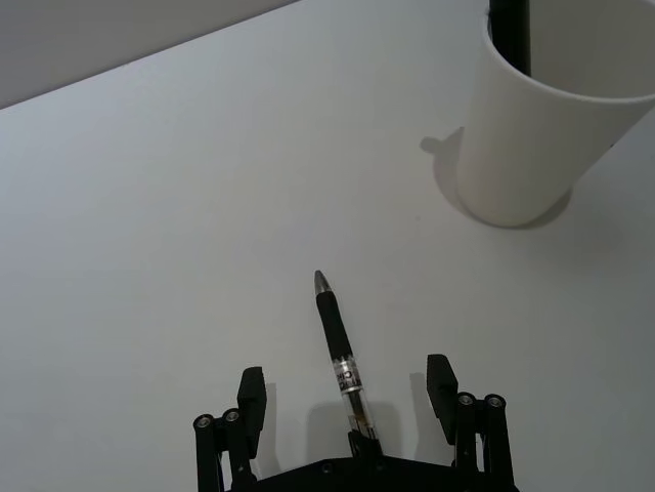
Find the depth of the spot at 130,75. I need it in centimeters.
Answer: ~34.2 cm
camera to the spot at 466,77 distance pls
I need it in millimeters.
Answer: ~349 mm
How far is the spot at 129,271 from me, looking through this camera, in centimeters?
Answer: ~24.7 cm
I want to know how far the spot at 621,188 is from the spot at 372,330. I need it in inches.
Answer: ~8.8 in
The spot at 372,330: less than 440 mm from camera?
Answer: Yes
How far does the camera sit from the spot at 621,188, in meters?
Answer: ~0.299 m
